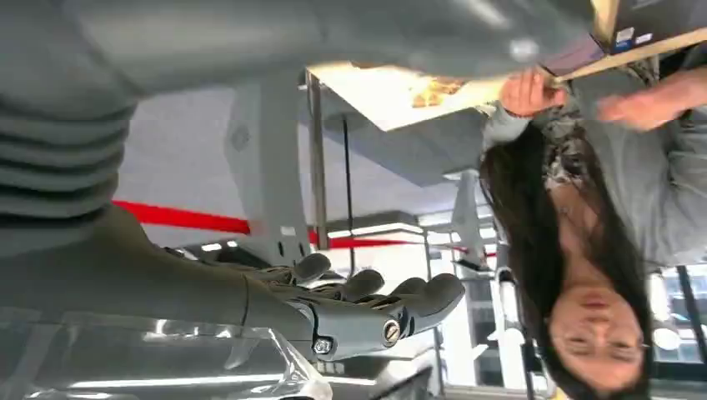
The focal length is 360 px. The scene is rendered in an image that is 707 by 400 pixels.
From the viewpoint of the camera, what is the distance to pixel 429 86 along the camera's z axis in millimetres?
569

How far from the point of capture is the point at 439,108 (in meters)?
0.64
